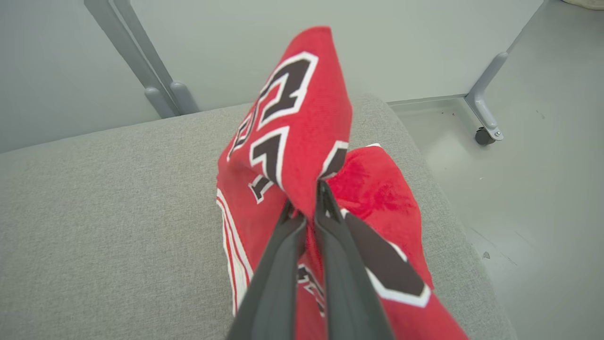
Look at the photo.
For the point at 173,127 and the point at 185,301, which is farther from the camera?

point at 173,127

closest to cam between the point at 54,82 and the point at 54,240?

point at 54,240

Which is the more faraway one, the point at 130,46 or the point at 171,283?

point at 130,46

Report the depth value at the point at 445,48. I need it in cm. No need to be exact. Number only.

66

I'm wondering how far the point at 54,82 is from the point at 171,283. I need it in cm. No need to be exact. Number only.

60

